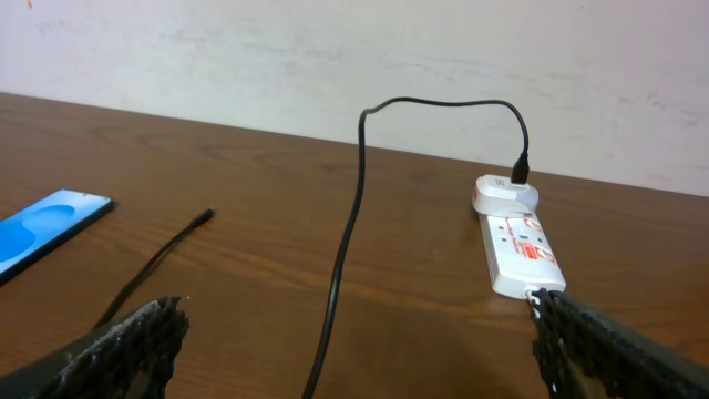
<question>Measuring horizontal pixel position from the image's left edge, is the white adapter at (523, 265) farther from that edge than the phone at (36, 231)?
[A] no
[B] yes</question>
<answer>B</answer>
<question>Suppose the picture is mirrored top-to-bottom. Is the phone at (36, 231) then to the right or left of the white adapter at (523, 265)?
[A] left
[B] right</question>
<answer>A</answer>
